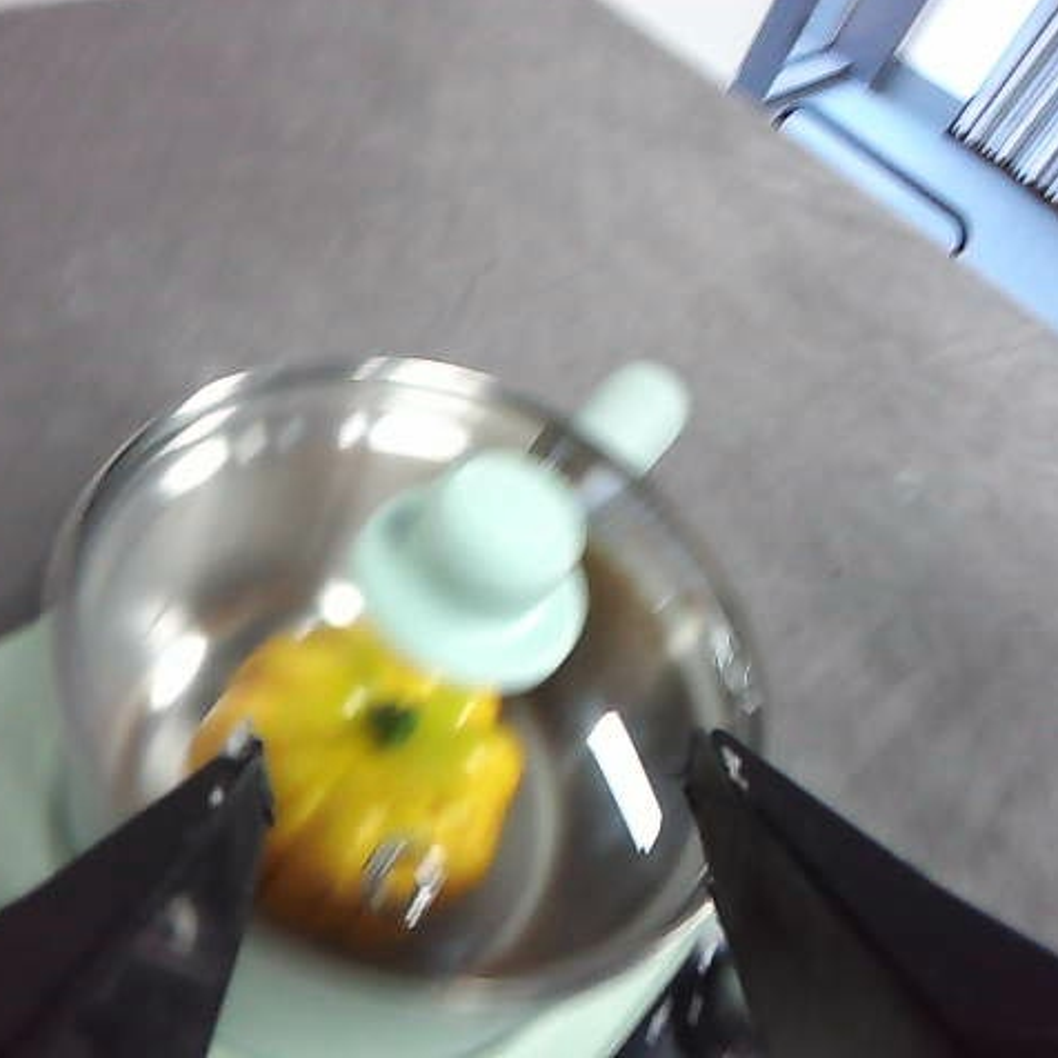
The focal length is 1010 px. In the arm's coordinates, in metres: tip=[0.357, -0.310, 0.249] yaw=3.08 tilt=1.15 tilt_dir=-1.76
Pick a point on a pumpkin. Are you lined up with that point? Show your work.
Pumpkin: pixel (367, 779)
Going straight down, the gripper lands at: (376, 981)
Error right in the image ≈ 0.000 m
Error up in the image ≈ 0.058 m
Image right, in the arm's axes = (cos(yaw), sin(yaw)) = (cos(3.08), sin(3.08)) = (-0.998, 0.062)
Image up, in the arm's axes = (-sin(yaw), cos(yaw)) = (-0.062, -0.998)
Move = error right · image right + error up · image up = 0.000 · (-0.998, 0.062) + 0.058 · (-0.062, -0.998) = (-0.004, -0.058) m
Goal = tip + move = (0.357, -0.310) + (-0.004, -0.058) = (0.353, -0.368) m
Distance to move = √((-0.004)² + (-0.058)²) = 0.058 m
Lined up (within 0.02 m)? 0.058 ≥ 0.02, so no
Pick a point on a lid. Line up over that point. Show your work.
Lid: pixel (470, 565)
Going straight down, the gripper lands at: (376, 981)
Error right in the image ≈ 0.005 m
Error up in the image ≈ 0.060 m
Image right, in the arm's axes = (cos(yaw), sin(yaw)) = (cos(3.08), sin(3.08)) = (-0.998, 0.062)
Image up, in the arm's axes = (-sin(yaw), cos(yaw)) = (-0.062, -0.998)
Move = error right · image right + error up · image up = 0.005 · (-0.998, 0.062) + 0.060 · (-0.062, -0.998) = (-0.009, -0.060) m
Goal = tip + move = (0.357, -0.310) + (-0.009, -0.060) = (0.348, -0.370) m
Distance to move = √((-0.009)² + (-0.060)²) = 0.061 m
Lined up before the move (within 0.02 m)? 0.061 ≥ 0.02, so no
